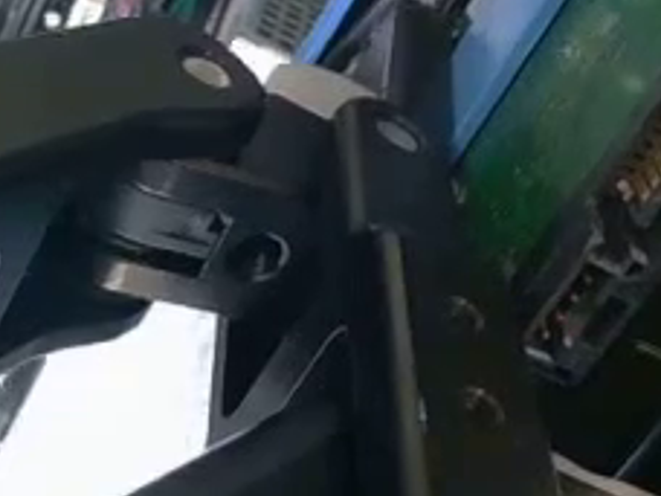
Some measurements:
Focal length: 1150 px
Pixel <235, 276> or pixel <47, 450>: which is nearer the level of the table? pixel <47, 450>
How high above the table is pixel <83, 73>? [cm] 34.2 cm
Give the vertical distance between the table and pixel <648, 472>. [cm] 35.2 cm
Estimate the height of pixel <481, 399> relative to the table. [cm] 37.0 cm
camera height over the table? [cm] 43.2 cm
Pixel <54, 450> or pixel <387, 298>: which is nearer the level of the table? pixel <54, 450>
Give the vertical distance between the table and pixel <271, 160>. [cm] 33.5 cm
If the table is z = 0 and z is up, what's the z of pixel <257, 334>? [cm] 34.5 cm
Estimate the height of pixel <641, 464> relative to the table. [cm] 35.0 cm
